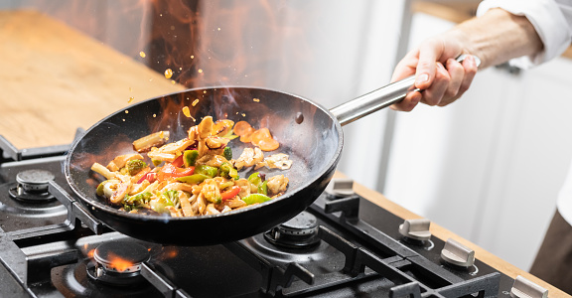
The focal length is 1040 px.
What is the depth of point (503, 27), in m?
1.388
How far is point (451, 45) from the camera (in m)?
1.302
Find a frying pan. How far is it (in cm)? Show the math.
Pixel: (234, 104)
Endpoints: (71, 185), (404, 95)
Size in pixels = sqrt((404 - 71)**2 + (185 - 95)**2) = 345 px
Real size ~ 37.7 cm
Depth = focal length * real size / size in pixels = 1040 * 37.7 / 345 = 113.6 cm
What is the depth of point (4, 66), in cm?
164.0
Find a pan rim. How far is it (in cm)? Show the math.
Pixel: (167, 219)
Endpoints: (68, 183), (342, 137)
Size in pixels = sqrt((342 - 68)**2 + (183 - 137)**2) = 278 px
Real size ~ 26.2 cm
Depth = focal length * real size / size in pixels = 1040 * 26.2 / 278 = 98.0 cm
